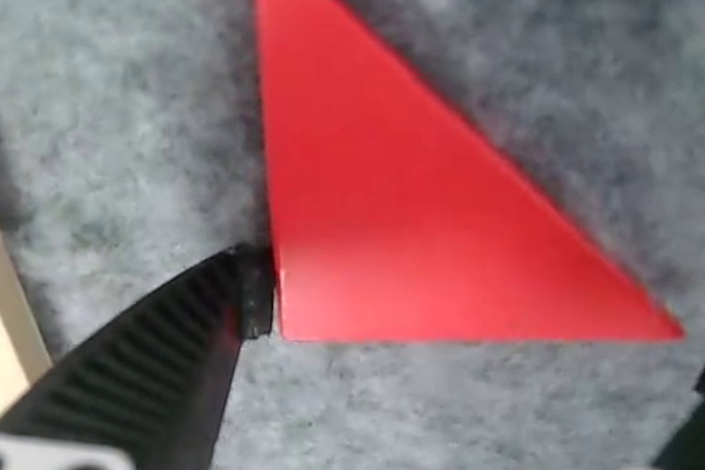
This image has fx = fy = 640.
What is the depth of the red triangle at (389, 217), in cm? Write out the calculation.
True size ~ 4.8 cm
Endpoints: (281, 332), (474, 129)
Size in the image = sqrt((474 - 281)**2 + (332 - 129)**2) = 280 px
Depth = focal length * true size / size in the image = 640 * 4.8 / 280 = 11.0 cm
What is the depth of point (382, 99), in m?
0.098
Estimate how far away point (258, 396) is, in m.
0.132
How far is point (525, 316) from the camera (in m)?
0.112
